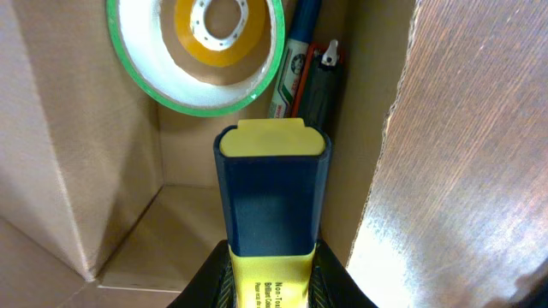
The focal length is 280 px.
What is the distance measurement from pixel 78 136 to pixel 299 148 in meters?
0.125

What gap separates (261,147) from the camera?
64 millimetres

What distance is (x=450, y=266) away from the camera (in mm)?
278

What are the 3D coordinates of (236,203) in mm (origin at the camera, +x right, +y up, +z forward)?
(-9, -12, 68)

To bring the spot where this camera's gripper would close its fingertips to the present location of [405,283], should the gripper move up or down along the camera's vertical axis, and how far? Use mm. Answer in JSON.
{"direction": "down", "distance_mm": 102}

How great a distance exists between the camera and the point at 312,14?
170 millimetres

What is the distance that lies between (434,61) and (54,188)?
0.239m

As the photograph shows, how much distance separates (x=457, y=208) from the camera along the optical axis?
0.245m

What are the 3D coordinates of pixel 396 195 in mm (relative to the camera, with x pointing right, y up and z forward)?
(105, -35, 241)

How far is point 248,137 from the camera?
2.61 inches

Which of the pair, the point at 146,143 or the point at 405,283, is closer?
the point at 146,143

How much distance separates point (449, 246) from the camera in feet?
0.872

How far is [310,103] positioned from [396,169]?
4.10 inches

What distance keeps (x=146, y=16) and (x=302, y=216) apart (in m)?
0.160

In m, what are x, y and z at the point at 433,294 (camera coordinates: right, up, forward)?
(0.172, -0.151, 0.297)

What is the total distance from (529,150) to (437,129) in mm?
79

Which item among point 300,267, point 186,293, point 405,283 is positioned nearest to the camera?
point 186,293

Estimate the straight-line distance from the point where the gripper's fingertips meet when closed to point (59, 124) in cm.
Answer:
11.1

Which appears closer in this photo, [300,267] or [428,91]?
[300,267]

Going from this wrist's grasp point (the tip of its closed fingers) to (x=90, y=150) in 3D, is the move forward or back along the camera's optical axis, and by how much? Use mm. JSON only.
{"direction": "forward", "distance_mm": 50}

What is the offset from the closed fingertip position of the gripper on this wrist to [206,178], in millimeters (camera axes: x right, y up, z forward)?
(-57, 14, 141)

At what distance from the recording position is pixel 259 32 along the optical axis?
6.74 inches

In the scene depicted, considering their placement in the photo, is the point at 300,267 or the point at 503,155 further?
the point at 503,155

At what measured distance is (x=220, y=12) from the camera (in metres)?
0.173

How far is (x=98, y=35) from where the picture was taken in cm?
13.8

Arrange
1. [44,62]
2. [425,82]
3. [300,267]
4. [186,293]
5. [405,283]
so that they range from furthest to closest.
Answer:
[405,283] → [425,82] → [44,62] → [300,267] → [186,293]

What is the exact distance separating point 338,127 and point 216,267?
0.132 meters
